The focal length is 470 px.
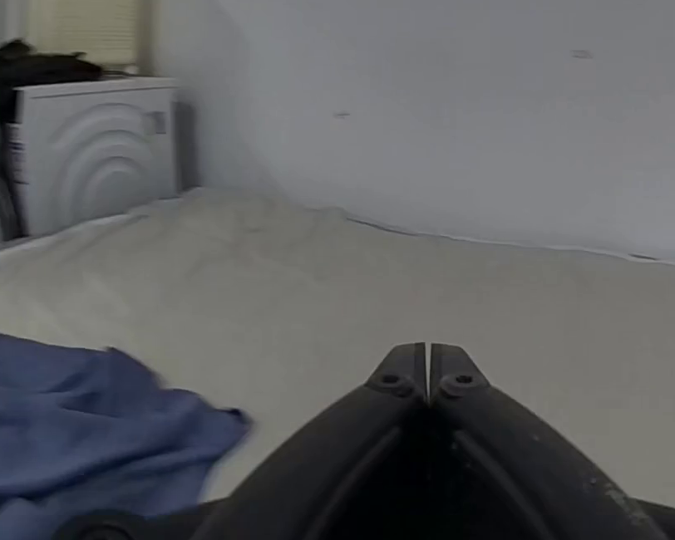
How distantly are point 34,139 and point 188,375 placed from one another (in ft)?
2.911

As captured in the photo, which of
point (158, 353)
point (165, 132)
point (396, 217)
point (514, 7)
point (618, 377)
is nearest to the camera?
point (618, 377)

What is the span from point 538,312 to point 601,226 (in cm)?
43.5

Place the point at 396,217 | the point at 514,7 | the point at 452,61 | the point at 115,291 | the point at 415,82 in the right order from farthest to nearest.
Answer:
the point at 396,217
the point at 415,82
the point at 452,61
the point at 514,7
the point at 115,291

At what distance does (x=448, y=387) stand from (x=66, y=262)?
0.979m

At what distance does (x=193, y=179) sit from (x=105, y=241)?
769 millimetres

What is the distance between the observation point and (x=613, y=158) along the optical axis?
0.943 meters

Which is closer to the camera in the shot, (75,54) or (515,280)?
(515,280)

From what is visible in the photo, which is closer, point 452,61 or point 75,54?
point 452,61

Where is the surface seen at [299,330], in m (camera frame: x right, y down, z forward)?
(-0.058, 0.092, 0.726)

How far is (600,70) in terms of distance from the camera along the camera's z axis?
88.5cm

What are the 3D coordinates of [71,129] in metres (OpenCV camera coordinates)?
(-0.759, -0.336, 1.171)

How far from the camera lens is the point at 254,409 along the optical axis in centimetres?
55.6

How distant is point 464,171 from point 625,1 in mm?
587

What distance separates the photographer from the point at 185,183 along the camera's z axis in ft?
5.738

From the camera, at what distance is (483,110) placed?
1069 mm

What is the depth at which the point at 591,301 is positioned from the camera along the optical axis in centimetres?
76.0

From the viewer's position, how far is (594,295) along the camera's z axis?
0.784m

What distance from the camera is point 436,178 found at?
1200 millimetres

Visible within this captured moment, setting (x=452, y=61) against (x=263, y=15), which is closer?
(x=452, y=61)

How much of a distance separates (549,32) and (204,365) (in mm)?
988

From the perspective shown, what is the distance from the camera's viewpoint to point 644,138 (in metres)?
0.888

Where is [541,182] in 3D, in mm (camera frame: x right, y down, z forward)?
(493, -201, 1056)
